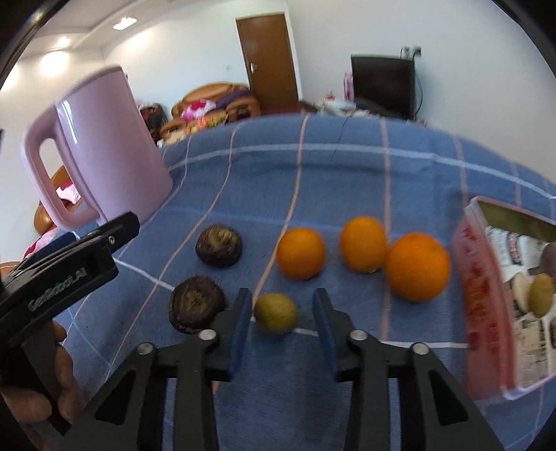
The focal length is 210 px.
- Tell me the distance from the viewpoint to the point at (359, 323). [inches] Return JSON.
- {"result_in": 4.7}
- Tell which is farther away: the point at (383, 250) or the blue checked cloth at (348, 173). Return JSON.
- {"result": "blue checked cloth at (348, 173)"}
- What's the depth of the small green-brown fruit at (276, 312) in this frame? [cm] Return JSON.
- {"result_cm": 11.1}
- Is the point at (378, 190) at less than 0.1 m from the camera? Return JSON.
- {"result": false}
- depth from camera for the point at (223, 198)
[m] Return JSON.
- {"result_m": 0.227}
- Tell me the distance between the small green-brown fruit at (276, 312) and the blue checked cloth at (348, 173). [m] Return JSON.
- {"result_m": 0.149}
